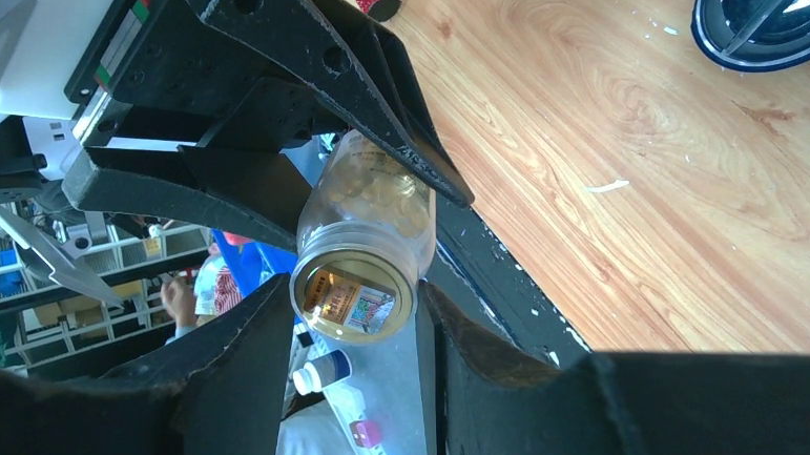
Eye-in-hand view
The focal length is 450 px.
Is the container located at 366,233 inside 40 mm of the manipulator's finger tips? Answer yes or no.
Yes.

